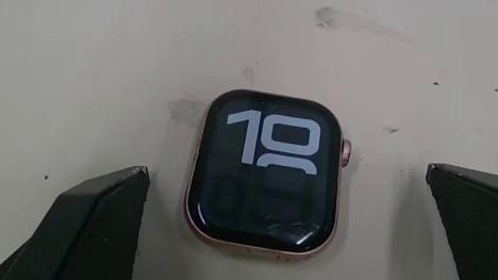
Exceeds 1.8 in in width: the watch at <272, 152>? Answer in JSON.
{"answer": false}

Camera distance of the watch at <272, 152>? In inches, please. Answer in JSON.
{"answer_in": 3.8}

